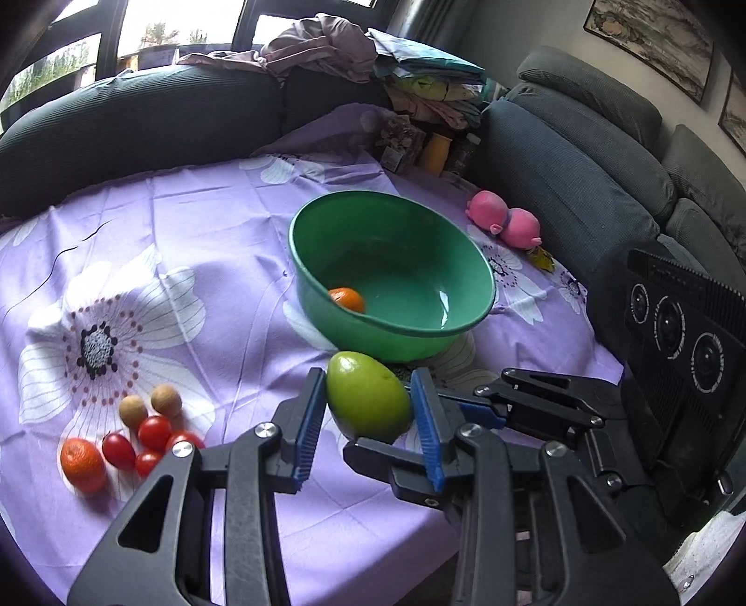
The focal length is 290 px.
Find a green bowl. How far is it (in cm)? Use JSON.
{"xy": [425, 285], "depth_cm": 34.4}
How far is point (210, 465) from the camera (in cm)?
6.4
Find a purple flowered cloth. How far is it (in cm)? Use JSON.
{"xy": [180, 291], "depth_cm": 21.3}
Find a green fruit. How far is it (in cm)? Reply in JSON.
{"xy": [369, 402], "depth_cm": 10.1}
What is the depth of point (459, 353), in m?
0.295
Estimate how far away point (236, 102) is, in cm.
41.5
